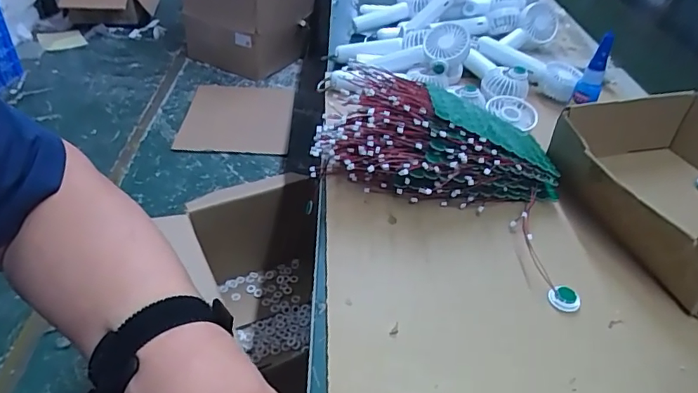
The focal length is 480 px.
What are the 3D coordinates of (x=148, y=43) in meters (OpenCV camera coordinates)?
(-0.996, -0.762, 2.403)

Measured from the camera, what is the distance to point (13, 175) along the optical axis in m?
0.295

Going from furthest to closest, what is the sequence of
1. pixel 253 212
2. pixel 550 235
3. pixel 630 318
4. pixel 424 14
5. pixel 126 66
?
pixel 126 66 > pixel 253 212 > pixel 424 14 > pixel 550 235 > pixel 630 318

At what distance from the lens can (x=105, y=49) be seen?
2323 mm

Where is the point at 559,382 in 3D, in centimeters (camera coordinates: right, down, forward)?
(14.1, 12.5, 32.5)

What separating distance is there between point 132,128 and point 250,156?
0.473 meters

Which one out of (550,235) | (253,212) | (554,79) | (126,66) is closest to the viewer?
(550,235)

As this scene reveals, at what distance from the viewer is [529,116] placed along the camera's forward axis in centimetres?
56.2

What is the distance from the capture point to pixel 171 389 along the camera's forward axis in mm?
239

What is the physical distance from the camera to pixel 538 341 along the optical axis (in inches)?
13.72

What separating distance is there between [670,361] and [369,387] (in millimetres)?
218

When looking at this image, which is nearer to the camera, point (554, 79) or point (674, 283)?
point (674, 283)

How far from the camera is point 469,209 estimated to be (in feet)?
1.491

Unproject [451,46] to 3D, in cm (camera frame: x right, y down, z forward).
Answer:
(12.6, -18.5, 59.8)

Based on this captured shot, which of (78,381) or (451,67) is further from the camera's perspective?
(78,381)

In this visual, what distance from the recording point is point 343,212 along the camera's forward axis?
0.445 m

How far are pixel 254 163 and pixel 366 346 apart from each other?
1396mm

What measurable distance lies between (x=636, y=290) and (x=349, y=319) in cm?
23.7

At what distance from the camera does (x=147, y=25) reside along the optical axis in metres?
2.507

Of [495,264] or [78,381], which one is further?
[78,381]

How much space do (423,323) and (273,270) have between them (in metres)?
0.981

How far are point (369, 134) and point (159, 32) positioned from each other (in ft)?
8.038

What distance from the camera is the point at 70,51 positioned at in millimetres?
2265
